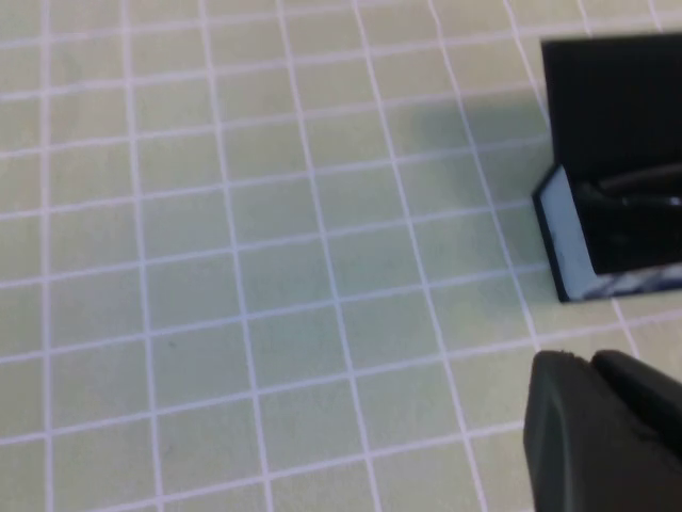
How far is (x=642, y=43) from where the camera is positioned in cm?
33.7

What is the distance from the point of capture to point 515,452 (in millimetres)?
308

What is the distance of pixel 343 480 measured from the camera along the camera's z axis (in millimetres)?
301

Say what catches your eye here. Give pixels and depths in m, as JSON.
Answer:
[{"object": "case", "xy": [565, 240], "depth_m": 0.333}]

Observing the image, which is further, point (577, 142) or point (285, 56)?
point (285, 56)

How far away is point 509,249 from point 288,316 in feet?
0.415

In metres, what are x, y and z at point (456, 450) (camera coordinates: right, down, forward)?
(0.057, 0.088, 0.308)

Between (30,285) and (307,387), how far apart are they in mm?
155

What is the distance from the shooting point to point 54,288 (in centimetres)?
33.8

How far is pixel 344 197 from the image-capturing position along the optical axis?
14.34 inches

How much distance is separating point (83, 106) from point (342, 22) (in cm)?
17.0

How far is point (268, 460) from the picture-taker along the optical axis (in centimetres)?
30.5

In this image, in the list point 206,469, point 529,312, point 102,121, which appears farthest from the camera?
point 102,121

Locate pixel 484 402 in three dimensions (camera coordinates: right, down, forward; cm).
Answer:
(7.2, 6.7, 31.8)

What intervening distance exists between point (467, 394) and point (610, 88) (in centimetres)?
17.1

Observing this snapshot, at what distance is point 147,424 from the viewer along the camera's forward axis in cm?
31.0

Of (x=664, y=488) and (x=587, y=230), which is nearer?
(x=664, y=488)

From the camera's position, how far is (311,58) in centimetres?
40.7
